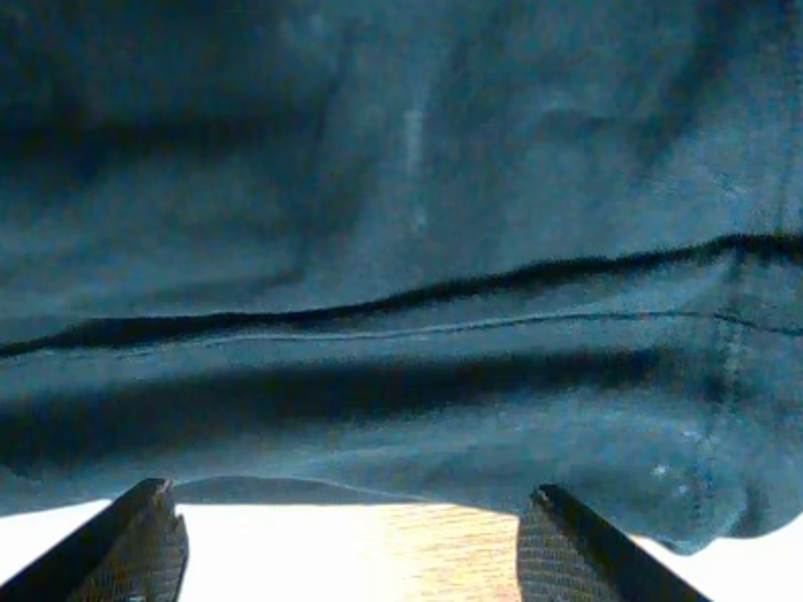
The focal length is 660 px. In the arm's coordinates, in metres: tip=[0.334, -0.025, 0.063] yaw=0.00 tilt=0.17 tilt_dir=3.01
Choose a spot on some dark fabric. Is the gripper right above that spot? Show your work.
Dark fabric: at (404, 205)
Spot straight below the gripper: (404, 298)
Offset right in the picture ≈ -0.001 m
Offset up in the picture ≈ 0.023 m
Picture right, in the arm's axes = (cos(yaw), sin(yaw)) = (cos(0.00), sin(0.00)) = (1.000, 0.000)
Picture up, in the arm's axes = (-sin(yaw), cos(yaw)) = (0.000, 1.000)
Move = offset right * picture right + offset up * picture up = -0.001 * (1.000, 0.000) + 0.023 * (0.000, 1.000) = (-0.001, 0.023) m
Goal = tip + move = (0.334, -0.025) + (-0.001, 0.023) = (0.333, -0.002) m
Length of the move = sqrt((-0.001)^2 + 0.023^2) = 0.023 m
Lined up (within 0.02 m)? 0.023 >= 0.02, so no
